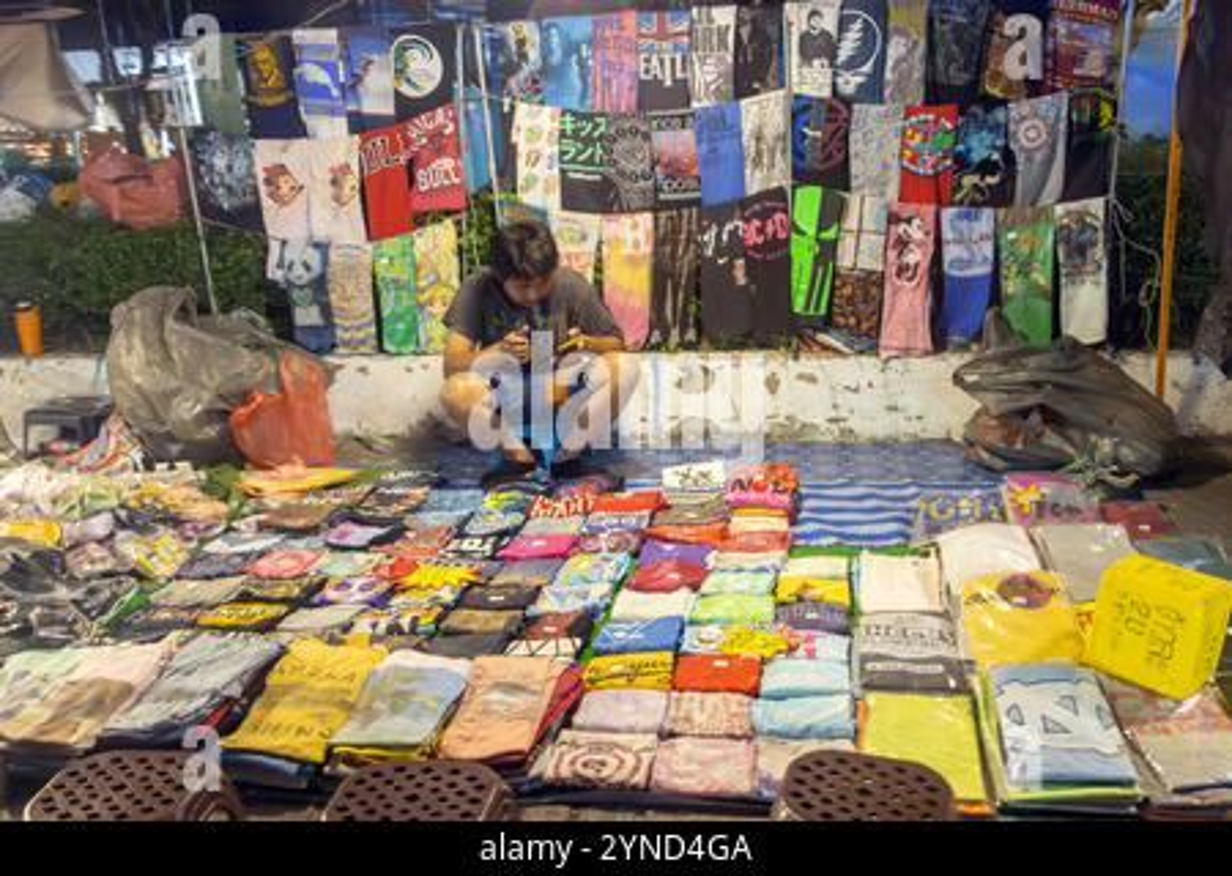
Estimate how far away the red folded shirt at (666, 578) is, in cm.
454.3
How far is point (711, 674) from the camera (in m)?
3.836
